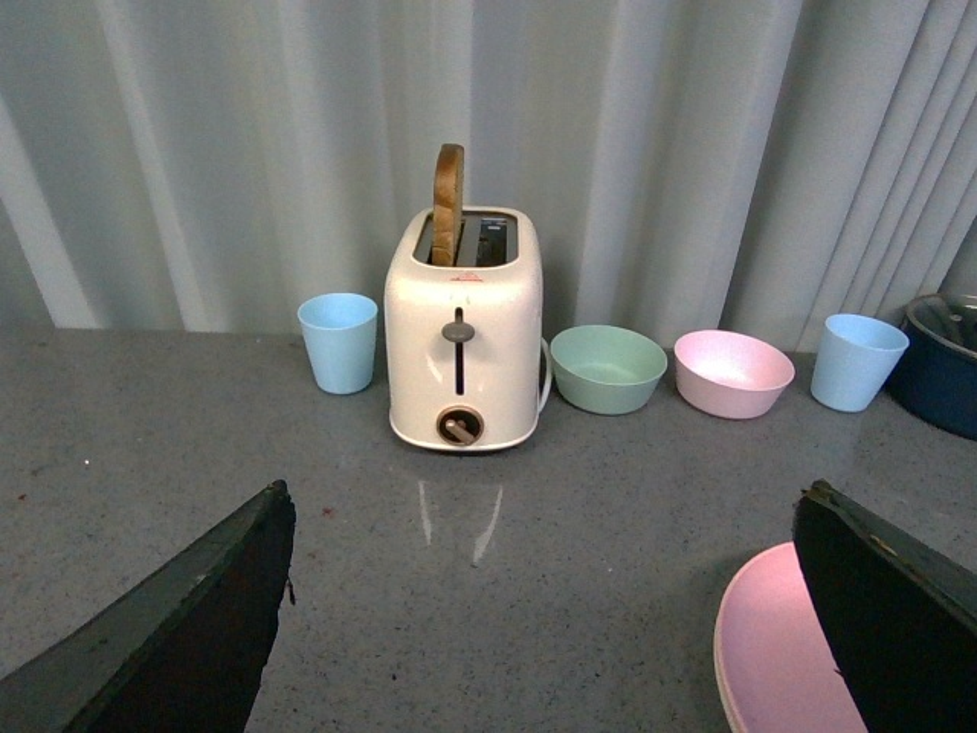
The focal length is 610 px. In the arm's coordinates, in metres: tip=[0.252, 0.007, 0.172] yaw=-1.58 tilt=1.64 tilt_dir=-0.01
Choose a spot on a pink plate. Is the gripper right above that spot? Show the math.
Pink plate: pixel (757, 687)
Where the gripper would land: below the picture
Gap right in the picture ~ 0.158 m
Gap up in the picture ~ 0.155 m
Picture right, in the arm's axes = (cos(yaw), sin(yaw)) = (cos(-1.58), sin(-1.58)) = (-0.009, -1.000)
Picture up, in the arm's axes = (-sin(yaw), cos(yaw)) = (1.000, -0.009)
Move = gap right * picture right + gap up * picture up = 0.158 * (-0.009, -1.000) + 0.155 * (1.000, -0.009) = (0.154, -0.159) m
New position = tip + move = (0.252, 0.007) + (0.154, -0.159) = (0.406, -0.152) m
Distance to move = sqrt(0.154**2 + (-0.159)**2) = 0.221 m
Lined up (within 0.02 m)? 0.221 >= 0.02, so no
